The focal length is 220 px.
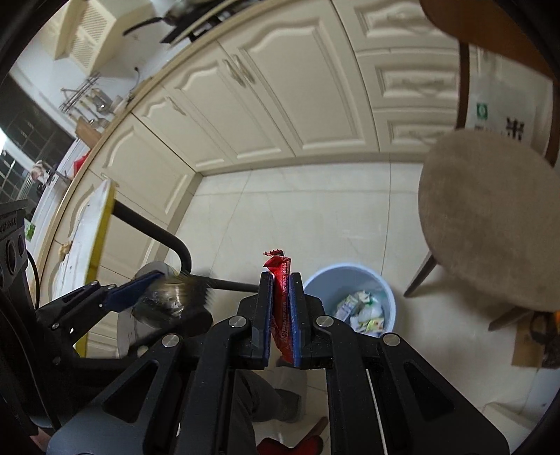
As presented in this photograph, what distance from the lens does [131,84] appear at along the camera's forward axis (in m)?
1.294

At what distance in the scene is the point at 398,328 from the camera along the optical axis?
579 millimetres

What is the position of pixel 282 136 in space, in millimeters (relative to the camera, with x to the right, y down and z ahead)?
(23, -412, 941)

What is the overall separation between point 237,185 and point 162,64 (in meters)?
1.232

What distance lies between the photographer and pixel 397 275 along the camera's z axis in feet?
2.180

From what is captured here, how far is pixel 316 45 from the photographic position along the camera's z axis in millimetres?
486

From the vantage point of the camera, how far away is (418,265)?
0.641 metres

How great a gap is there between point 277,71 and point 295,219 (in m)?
0.626

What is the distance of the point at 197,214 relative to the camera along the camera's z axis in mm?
1332

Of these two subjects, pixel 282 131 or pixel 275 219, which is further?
pixel 275 219

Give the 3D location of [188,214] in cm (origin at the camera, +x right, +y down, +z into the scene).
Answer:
(-61.1, -8.2, 138.9)

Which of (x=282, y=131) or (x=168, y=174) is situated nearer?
(x=282, y=131)

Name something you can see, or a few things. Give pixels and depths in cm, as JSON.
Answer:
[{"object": "pale blue bin", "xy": [350, 274], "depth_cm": 55.5}]

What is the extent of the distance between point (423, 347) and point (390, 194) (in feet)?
2.010

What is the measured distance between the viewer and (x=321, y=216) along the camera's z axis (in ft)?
3.014

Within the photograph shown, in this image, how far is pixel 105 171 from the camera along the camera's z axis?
90.1 centimetres

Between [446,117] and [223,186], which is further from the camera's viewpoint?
[223,186]

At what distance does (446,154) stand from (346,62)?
1.415 feet
